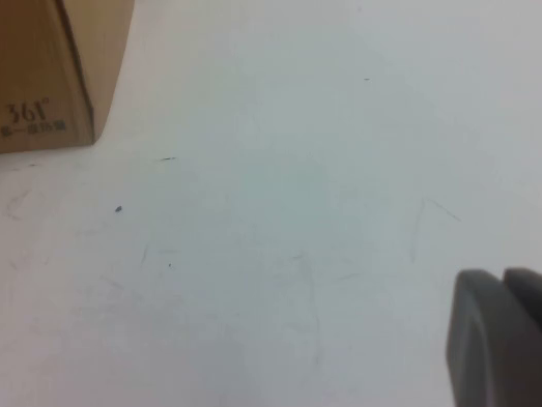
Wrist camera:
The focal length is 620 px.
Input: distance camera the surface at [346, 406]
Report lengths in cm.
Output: 24.1 centimetres
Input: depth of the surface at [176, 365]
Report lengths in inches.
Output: 10.2 inches
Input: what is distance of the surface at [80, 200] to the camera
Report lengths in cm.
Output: 33.9 centimetres
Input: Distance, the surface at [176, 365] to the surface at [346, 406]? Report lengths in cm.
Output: 7.1 centimetres
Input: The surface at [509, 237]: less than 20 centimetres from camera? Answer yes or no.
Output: no
